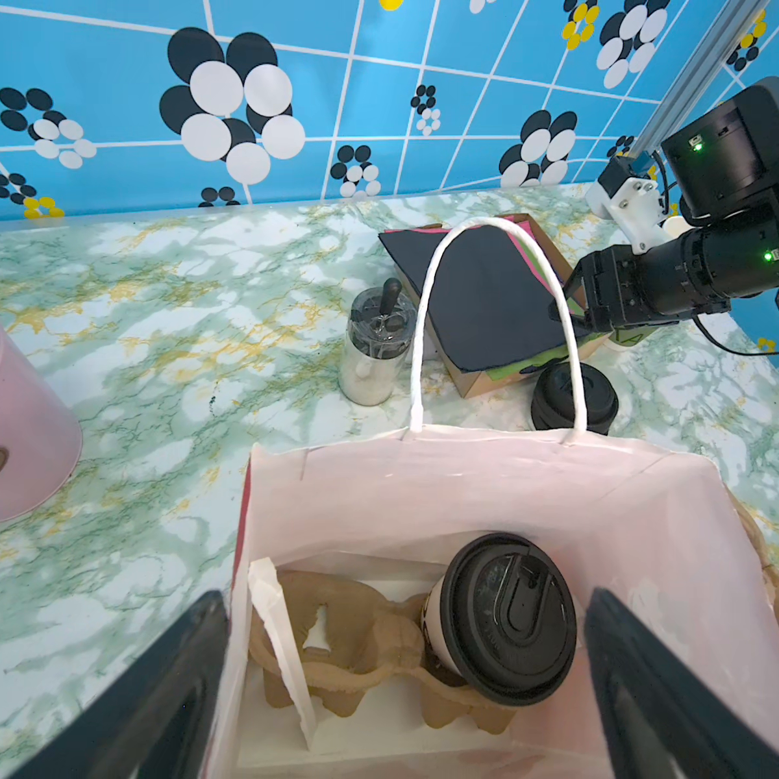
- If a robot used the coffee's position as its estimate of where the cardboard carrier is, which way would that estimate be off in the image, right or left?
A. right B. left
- A.
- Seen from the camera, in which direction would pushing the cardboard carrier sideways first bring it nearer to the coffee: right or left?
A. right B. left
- A.
